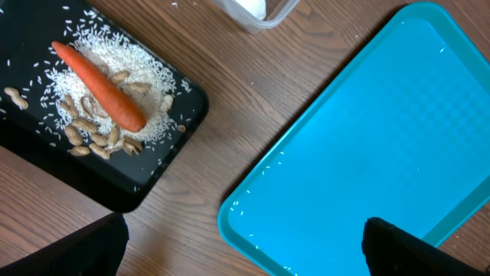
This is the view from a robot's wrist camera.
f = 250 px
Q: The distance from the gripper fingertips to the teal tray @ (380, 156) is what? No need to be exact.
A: 32 cm
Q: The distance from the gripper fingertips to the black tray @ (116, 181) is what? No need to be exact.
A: 29 cm
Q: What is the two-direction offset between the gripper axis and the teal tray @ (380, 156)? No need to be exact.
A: right by 19 cm / down by 10 cm
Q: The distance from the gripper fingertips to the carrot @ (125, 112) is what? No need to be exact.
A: 24 cm
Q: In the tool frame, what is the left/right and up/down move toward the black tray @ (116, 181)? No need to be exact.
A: left by 17 cm / down by 12 cm
